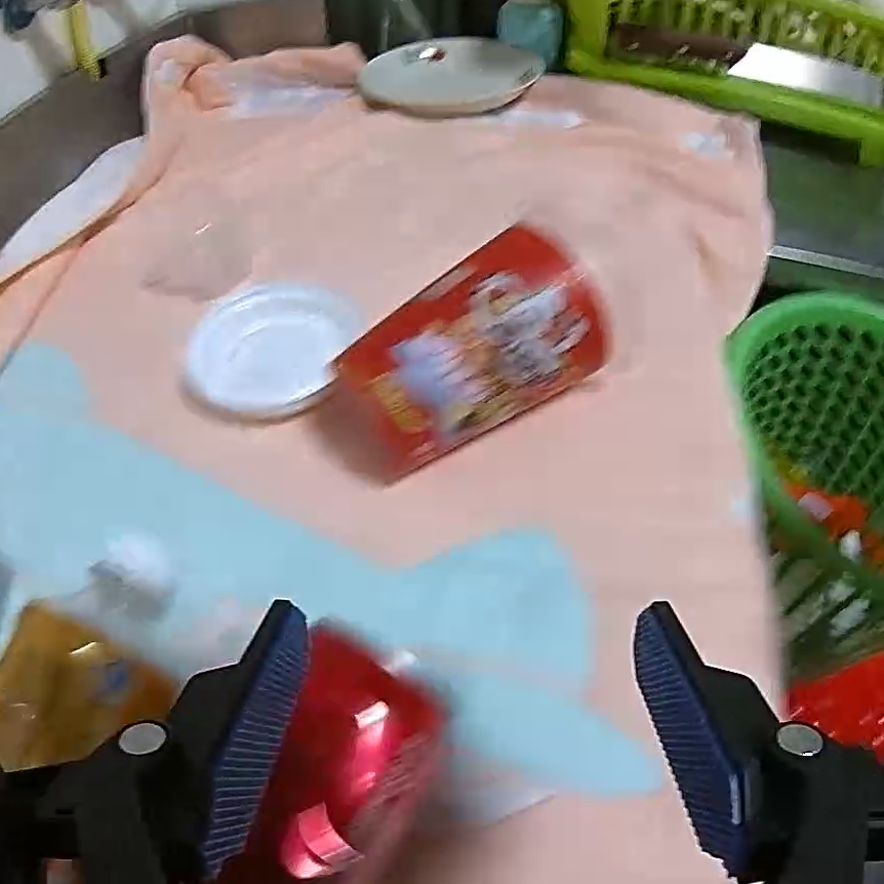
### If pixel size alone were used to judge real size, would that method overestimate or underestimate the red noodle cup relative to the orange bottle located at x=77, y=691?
underestimate

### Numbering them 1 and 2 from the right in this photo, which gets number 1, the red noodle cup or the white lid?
the red noodle cup

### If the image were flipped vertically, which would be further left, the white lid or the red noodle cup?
the white lid

